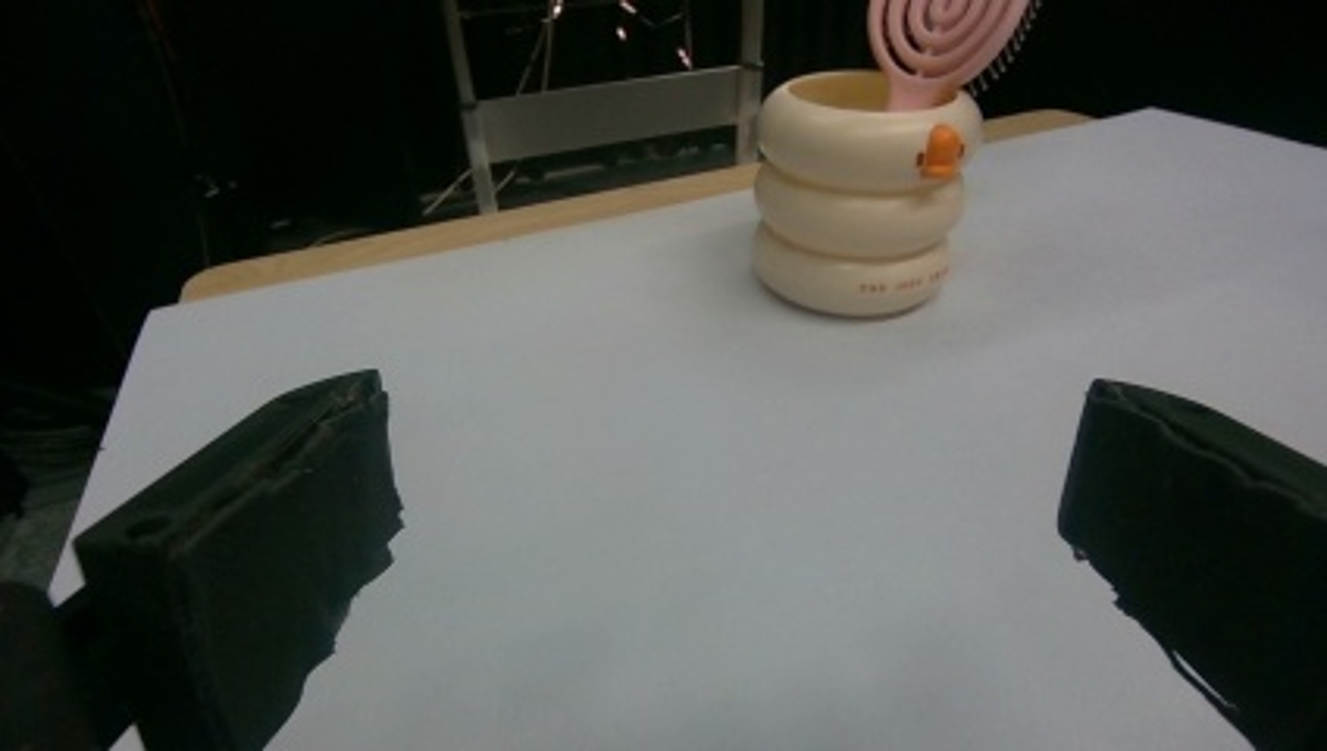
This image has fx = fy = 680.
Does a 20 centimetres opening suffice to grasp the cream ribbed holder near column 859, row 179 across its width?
Yep.
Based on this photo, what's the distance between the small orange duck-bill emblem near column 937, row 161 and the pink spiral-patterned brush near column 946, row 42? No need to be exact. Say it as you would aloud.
Five centimetres.
